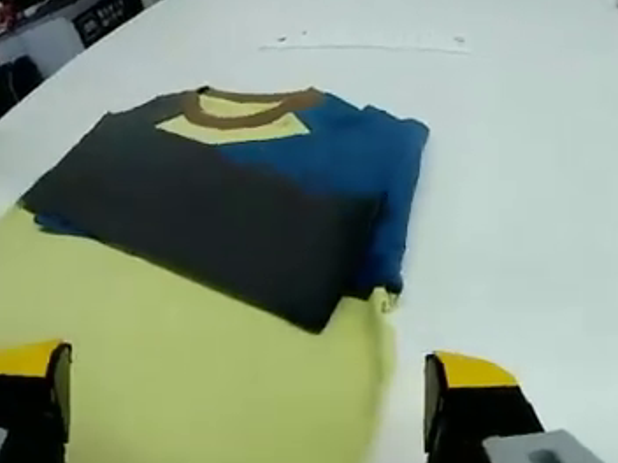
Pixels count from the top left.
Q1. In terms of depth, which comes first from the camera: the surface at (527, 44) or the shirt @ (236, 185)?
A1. The shirt @ (236, 185).

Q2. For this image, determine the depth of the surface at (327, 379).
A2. 17.1 centimeters.

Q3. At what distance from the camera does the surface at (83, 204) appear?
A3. 26.5 centimeters.

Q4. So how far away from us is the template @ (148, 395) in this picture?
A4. 17.0 centimeters.

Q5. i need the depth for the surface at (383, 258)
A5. 19.8 centimeters.

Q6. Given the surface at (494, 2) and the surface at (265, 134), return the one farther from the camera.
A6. The surface at (494, 2).

